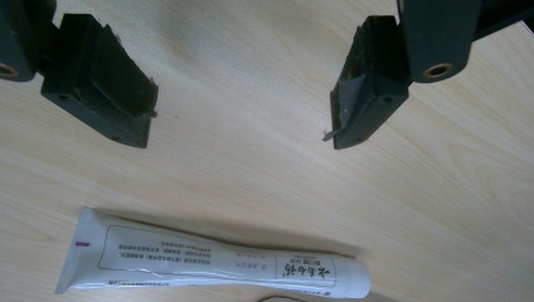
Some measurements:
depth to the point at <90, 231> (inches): 6.4
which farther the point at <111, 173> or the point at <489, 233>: point at <489, 233>
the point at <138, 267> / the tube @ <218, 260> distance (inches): 1.8
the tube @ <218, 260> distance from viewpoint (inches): 6.6
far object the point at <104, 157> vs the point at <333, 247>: point at <333, 247>
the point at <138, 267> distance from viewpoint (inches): 6.2
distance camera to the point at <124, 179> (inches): 6.3
